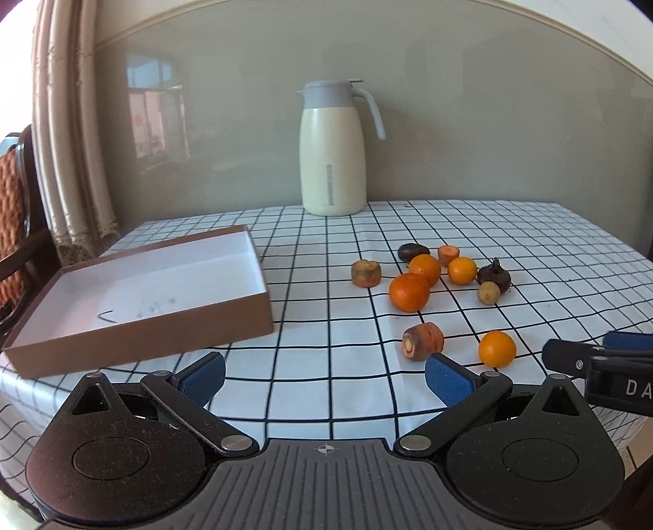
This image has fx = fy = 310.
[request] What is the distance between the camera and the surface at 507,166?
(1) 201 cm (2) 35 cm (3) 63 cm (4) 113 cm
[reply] 3
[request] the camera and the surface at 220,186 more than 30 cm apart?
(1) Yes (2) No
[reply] 1
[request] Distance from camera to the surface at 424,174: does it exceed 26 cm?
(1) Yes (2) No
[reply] 1
